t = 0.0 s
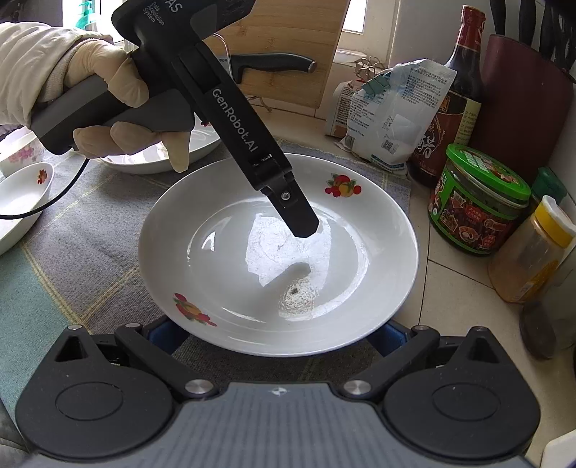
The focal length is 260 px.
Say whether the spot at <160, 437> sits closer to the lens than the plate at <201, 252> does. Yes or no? yes
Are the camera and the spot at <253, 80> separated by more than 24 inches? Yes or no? no
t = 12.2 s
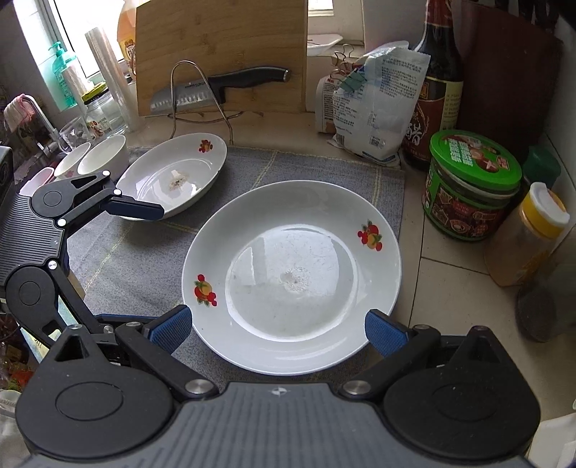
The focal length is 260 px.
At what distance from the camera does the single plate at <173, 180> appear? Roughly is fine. The z-distance from the camera to the single plate at <173, 180> is 14 inches.
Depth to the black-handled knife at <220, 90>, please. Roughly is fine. The distance between the lens and the black-handled knife at <220, 90> is 13 inches.
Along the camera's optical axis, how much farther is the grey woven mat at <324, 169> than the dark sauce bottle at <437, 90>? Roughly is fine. Taking the dark sauce bottle at <437, 90> as the reference, the grey woven mat at <324, 169> is farther away by 5 inches.
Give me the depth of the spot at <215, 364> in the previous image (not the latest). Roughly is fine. Looking through the camera, the spot at <215, 364> in the previous image (not the latest) is about 6 inches away.
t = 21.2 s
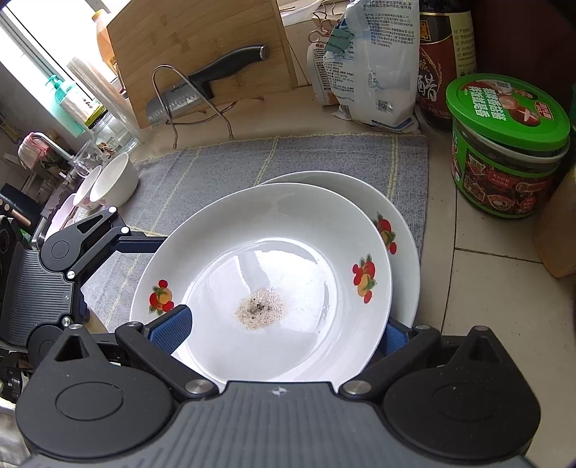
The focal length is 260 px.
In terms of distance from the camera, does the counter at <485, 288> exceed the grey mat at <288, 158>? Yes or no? no
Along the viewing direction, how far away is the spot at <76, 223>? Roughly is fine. From the viewpoint of this photo, the spot at <76, 223> is 7 inches away.
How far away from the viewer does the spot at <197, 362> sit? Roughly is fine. Judging by eye, the spot at <197, 362> is 6 inches from the camera.
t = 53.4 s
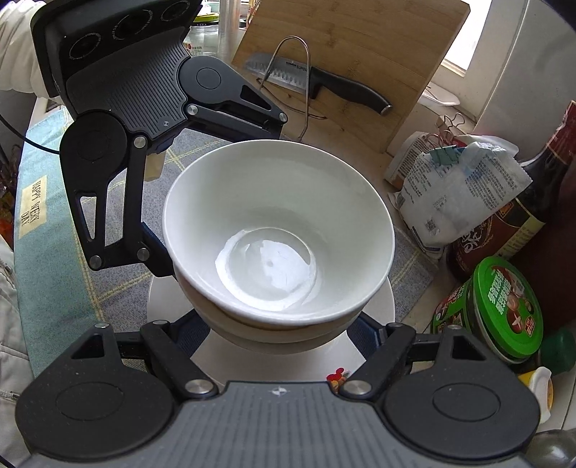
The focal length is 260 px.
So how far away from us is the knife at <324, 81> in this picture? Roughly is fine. The knife at <324, 81> lies at roughly 12 inches from the camera.
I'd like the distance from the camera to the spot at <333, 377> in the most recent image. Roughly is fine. Measured from the camera, the spot at <333, 377> in the most recent image is 7 inches away.
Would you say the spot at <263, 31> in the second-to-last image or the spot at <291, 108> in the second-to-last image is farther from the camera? Of the spot at <263, 31> in the second-to-last image and the spot at <291, 108> in the second-to-last image, the one sitting further away is the spot at <291, 108> in the second-to-last image.
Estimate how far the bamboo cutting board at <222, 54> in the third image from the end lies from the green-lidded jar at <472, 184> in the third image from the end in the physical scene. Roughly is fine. Going straight from the green-lidded jar at <472, 184> in the third image from the end to the bamboo cutting board at <222, 54> in the third image from the end covers 14 inches.
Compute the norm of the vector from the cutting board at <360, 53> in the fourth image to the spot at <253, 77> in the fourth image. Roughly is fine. Taking depth into account, the cutting board at <360, 53> in the fourth image and the spot at <253, 77> in the fourth image are 13 inches apart.
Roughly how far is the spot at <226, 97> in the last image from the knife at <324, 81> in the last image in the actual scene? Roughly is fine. A string stretched from the spot at <226, 97> in the last image to the knife at <324, 81> in the last image would measure 8 inches.
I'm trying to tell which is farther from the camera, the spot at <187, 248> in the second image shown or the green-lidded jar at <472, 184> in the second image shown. Between the spot at <187, 248> in the second image shown and the green-lidded jar at <472, 184> in the second image shown, the greater distance from the camera belongs to the spot at <187, 248> in the second image shown.
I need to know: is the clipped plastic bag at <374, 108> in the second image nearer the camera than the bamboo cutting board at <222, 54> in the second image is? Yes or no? yes
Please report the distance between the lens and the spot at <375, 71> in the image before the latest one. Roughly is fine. Relative to the camera, the spot at <375, 71> in the image before the latest one sits at a depth of 8 inches.
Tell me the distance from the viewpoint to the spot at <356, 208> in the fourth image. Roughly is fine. The distance between the camera and the spot at <356, 208> in the fourth image comes out to 5 inches.
